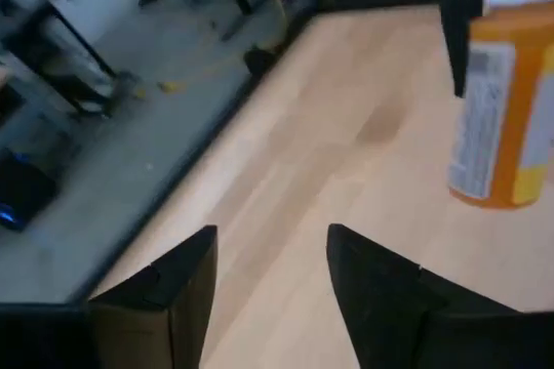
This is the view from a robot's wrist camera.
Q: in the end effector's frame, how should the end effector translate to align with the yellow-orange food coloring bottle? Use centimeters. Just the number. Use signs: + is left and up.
-9.3, 3.9

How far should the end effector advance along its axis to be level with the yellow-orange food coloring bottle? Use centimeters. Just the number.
2.9

